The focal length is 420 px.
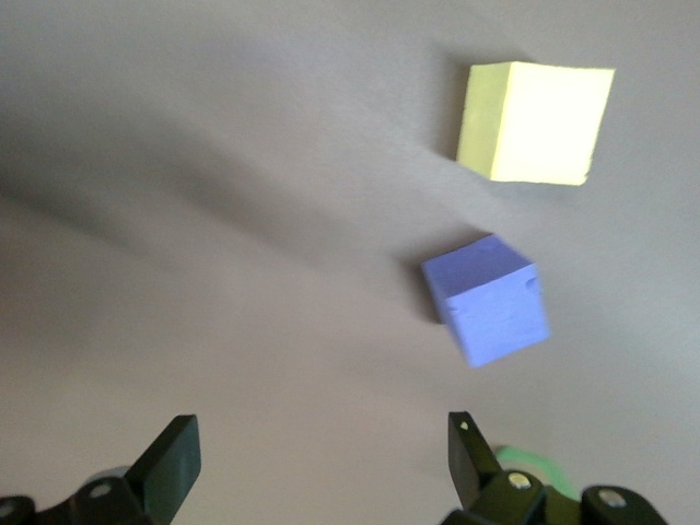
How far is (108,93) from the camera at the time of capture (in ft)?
0.842

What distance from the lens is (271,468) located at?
383mm

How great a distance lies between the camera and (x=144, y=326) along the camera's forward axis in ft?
1.038

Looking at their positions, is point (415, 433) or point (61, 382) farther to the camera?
point (415, 433)

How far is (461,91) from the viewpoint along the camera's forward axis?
28.2 cm

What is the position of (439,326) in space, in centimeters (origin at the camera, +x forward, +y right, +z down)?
(34.8, 7.1, 5.1)

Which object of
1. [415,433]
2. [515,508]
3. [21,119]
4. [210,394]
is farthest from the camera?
[415,433]

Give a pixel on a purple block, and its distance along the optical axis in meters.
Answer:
[487,296], 0.276 meters

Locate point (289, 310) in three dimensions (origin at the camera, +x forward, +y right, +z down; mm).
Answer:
(326, -49, 35)

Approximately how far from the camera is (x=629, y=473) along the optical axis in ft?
1.455

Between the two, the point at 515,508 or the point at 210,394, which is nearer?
the point at 515,508

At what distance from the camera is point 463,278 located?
28.8cm

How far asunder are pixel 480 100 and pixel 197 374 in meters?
0.288

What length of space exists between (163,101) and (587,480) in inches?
20.60

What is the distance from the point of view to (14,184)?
269 millimetres

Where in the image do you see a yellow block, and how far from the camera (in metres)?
(536,121), 0.236 metres

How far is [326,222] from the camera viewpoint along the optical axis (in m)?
0.304

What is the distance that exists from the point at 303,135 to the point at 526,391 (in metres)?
0.297

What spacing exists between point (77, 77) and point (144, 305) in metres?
0.155
